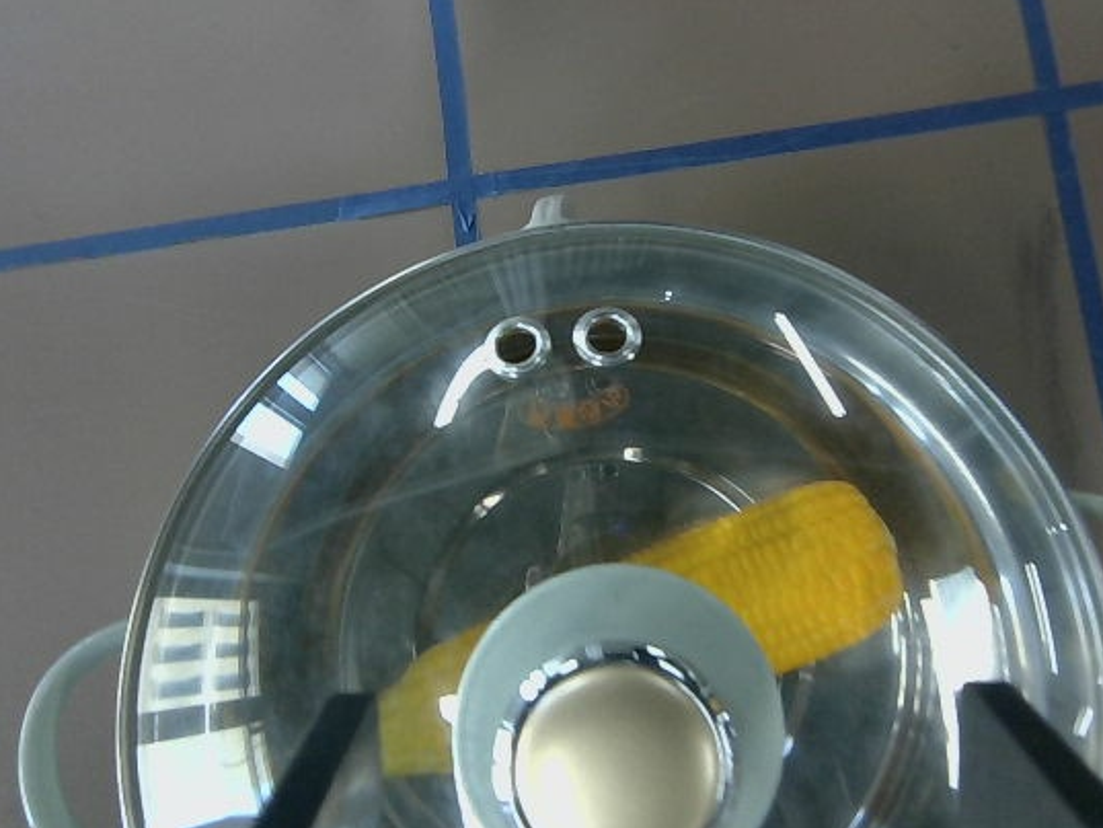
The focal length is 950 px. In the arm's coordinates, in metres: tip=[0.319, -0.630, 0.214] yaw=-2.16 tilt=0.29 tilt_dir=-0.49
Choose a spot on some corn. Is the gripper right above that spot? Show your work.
Corn: at (802, 566)
Where the gripper would land: (659, 694)
Gap right in the picture ≈ 0.044 m
Gap up in the picture ≈ 0.019 m
Picture right, in the arm's axes = (cos(yaw), sin(yaw)) = (cos(-2.16), sin(-2.16)) = (-0.556, -0.831)
Picture up, in the arm's axes = (-sin(yaw), cos(yaw)) = (0.831, -0.556)
Move = gap right × picture right + gap up × picture up = 0.044 × (-0.556, -0.831) + 0.019 × (0.831, -0.556) = (-0.009, -0.047) m
New position = tip + move = (0.319, -0.630) + (-0.009, -0.047) = (0.310, -0.677) m
Distance to move = √((-0.009)² + (-0.047)²) = 0.048 m
Lined up (within 0.02 m)? 0.048 ≥ 0.02, so no
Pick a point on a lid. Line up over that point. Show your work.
Lid: at (360, 580)
Where the gripper would land: (659, 694)
Gap right in the picture ≈ -0.088 m
Gap up in the picture ≈ 0.017 m
Picture right, in the arm's axes = (cos(yaw), sin(yaw)) = (cos(-2.16), sin(-2.16)) = (-0.556, -0.831)
Picture up, in the arm's axes = (-sin(yaw), cos(yaw)) = (0.831, -0.556)
Move = gap right × picture right + gap up × picture up = -0.088 × (-0.556, -0.831) + 0.017 × (0.831, -0.556) = (0.063, 0.064) m
New position = tip + move = (0.319, -0.630) + (0.063, 0.064) = (0.382, -0.566) m
Distance to move = √(0.063² + 0.064²) = 0.090 m
Lined up before moving (within 0.02 m)? 0.090 ≥ 0.02, so no
